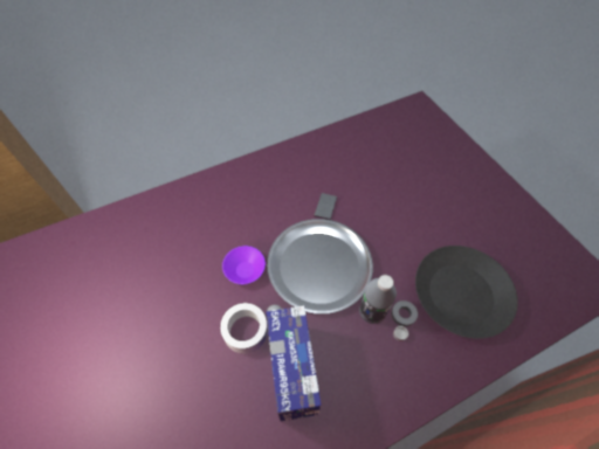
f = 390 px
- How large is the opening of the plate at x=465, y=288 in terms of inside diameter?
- 24.3 centimetres
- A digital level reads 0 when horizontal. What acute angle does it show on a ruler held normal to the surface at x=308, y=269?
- 90°
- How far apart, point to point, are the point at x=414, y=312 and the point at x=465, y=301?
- 14.2 centimetres
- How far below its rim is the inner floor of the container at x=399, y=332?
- 1.4 centimetres
